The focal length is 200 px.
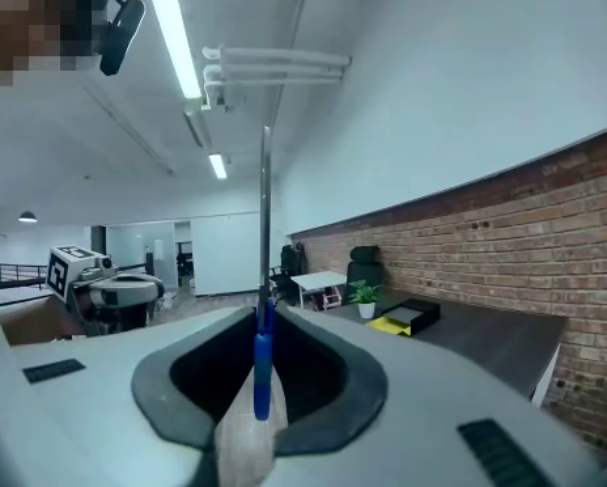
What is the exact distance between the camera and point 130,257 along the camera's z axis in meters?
4.090

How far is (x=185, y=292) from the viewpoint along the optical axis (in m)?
4.710

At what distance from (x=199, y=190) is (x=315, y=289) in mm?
3937

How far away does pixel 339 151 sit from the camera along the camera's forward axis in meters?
1.905

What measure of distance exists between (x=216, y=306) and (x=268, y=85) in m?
4.033

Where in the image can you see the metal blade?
[264, 215]

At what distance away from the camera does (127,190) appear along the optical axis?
12.186 feet

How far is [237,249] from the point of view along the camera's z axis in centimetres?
463.4

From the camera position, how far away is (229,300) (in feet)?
13.964

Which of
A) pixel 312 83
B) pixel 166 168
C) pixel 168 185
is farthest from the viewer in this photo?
pixel 168 185

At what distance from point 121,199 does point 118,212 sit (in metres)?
0.356

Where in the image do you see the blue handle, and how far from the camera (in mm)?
[260,371], 98 mm

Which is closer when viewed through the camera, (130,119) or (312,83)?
(312,83)

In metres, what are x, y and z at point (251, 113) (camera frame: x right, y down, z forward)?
(-0.716, -1.915, 2.441)

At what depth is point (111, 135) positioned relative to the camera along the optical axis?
2078mm

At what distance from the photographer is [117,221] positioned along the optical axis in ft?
12.182

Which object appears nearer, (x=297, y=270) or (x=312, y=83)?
(x=312, y=83)

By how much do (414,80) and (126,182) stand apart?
19.581 feet

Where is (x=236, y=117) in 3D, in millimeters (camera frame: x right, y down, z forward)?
(-732, -1425, 1852)
